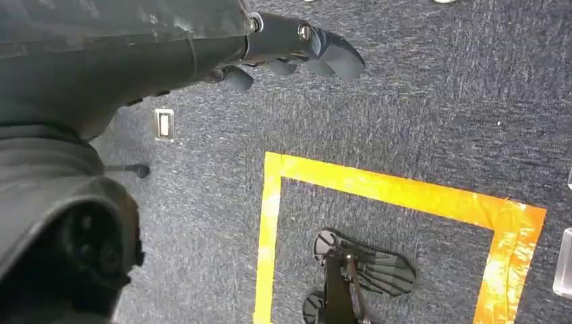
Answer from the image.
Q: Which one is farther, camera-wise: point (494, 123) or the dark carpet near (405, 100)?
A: The dark carpet near (405, 100)
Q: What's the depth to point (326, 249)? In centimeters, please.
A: 65.6 centimeters
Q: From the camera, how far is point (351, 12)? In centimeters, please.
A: 58.0 centimeters
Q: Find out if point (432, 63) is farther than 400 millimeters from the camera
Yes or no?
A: Yes
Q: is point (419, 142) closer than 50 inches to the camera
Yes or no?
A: Yes
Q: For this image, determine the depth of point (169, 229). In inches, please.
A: 39.8 inches
